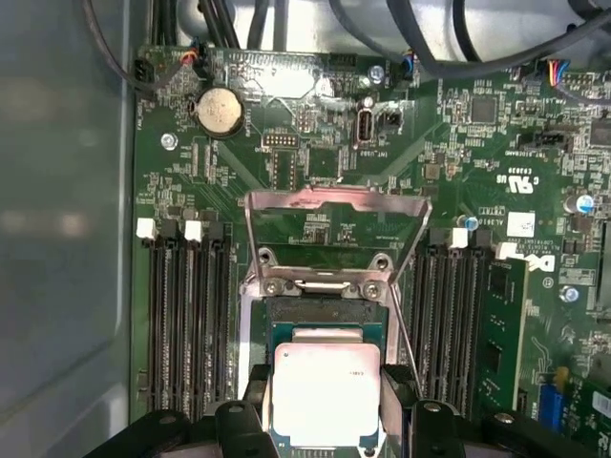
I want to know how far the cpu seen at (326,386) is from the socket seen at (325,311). Approximately 3.1cm.
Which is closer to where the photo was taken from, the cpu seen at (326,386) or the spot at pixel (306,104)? The cpu seen at (326,386).
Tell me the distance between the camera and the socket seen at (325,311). Approximately 16.4cm.
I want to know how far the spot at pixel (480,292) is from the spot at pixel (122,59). Approximately 19.5cm.
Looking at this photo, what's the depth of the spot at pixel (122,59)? Approximately 16.5cm.
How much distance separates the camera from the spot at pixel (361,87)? Approximately 17.8cm.
